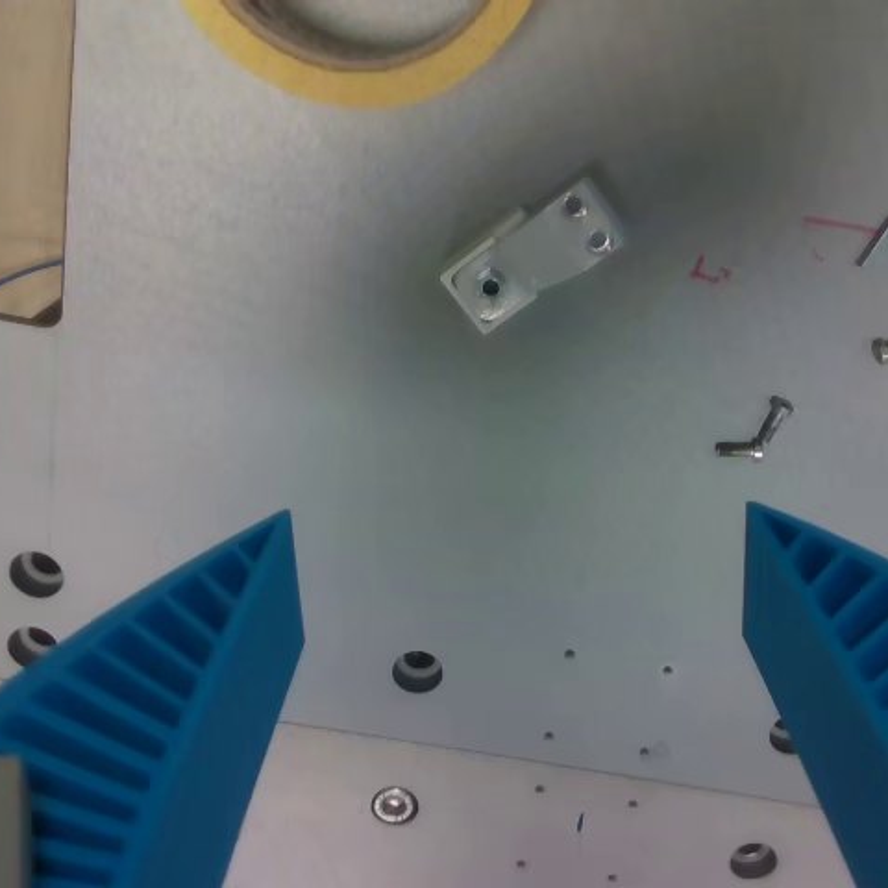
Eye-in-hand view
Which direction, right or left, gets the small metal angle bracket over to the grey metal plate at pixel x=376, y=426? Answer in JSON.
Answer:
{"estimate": "left"}
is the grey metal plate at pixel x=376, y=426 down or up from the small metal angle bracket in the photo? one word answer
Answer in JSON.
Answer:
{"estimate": "down"}
